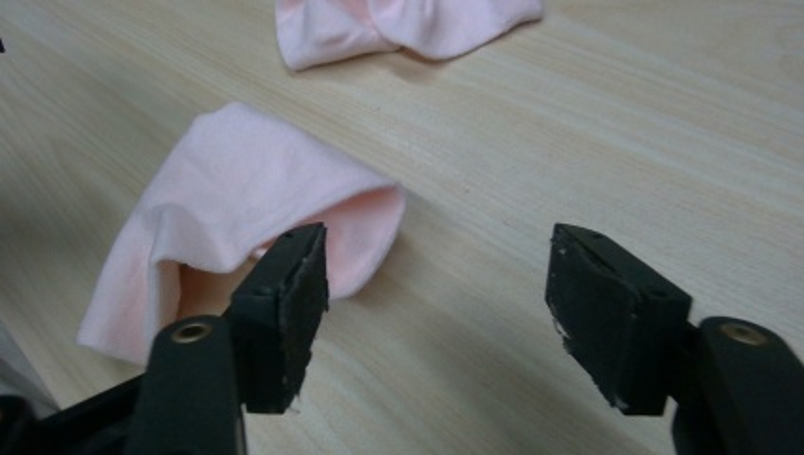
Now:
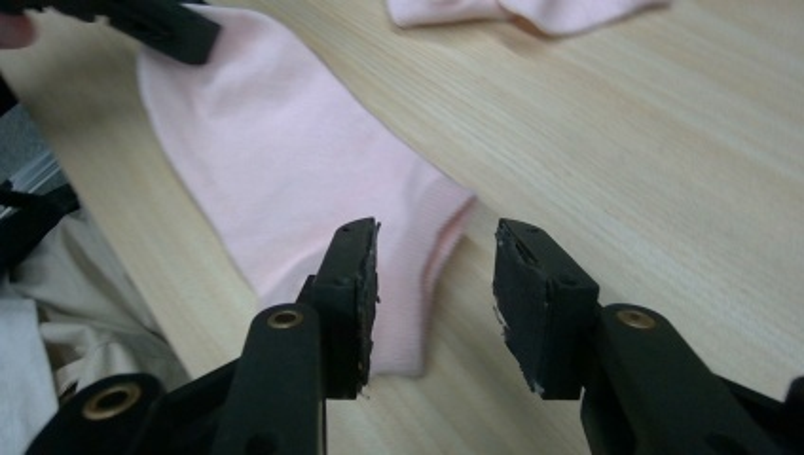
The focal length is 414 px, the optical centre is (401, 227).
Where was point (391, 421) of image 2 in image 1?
out of view
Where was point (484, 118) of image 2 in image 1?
[381, 148]
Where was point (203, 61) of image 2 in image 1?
moved
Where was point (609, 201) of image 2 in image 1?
[507, 213]
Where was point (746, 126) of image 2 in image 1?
[623, 122]
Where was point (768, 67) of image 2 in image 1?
[634, 66]
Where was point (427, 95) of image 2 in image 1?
[325, 133]
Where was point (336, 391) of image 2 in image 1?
on the gripper
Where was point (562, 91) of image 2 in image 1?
[452, 112]
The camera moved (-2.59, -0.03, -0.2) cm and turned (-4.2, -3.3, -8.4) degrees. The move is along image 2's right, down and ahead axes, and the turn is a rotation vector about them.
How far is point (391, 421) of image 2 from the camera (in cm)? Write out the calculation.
In image 1: out of view, so can't triangulate
Depth by eye ≈ 13.2 cm
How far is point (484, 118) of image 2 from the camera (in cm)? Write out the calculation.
In image 1: (381, 148)
Lens distortion: small
Without the rotation = (381, 148) rotated by (4.2, 3.3, 8.4) degrees = (419, 116)
Shift in x = 419 - 484 = -65 px
Pixels from centre = 419 - 401 = 18 px
Depth = (focal length * move right - pixels from centre * move ahead) / shift = (414 * (-2.59) - 18 * (-0.2)) / (-65) = (-1072.26 - (-3.6)) / (-65) = -1068.66 / (-65) = 16.4 cm
